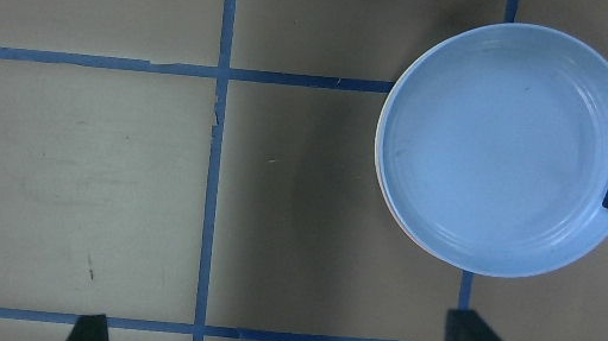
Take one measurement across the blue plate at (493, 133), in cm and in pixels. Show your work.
Actual size ≈ 20.9 cm
Edges: (491, 25), (491, 275)
Size in pixels = 275 - 25 = 250 px
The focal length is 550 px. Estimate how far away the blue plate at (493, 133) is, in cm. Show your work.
Depth = focal length × actual size / size in pixels = 550 × 20.9 / 250 = 46.0 cm
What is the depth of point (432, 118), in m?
0.48
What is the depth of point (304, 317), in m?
0.52
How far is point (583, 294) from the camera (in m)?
0.51
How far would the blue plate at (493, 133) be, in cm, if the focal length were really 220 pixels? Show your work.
Depth = focal length × actual size / size in pixels = 220 × 20.9 / 250 = 18.4 cm
